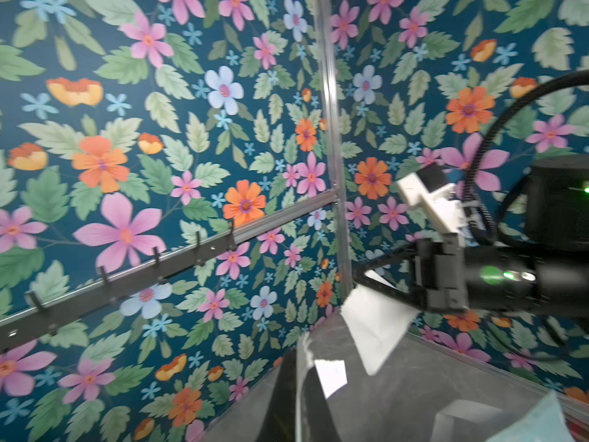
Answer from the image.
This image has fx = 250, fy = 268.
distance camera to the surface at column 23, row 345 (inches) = 15.1
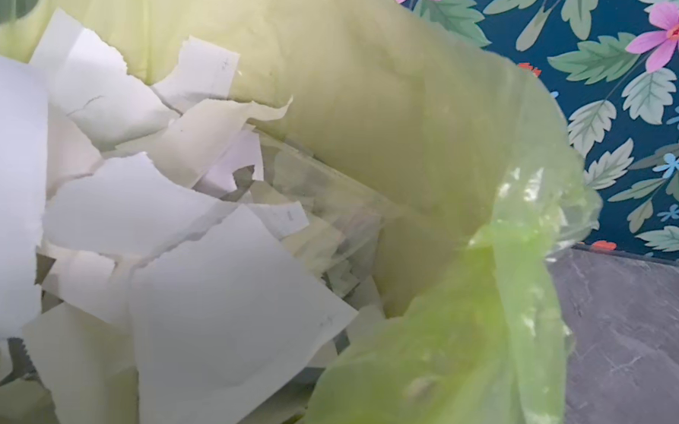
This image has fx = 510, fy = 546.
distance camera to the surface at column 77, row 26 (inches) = 10.3
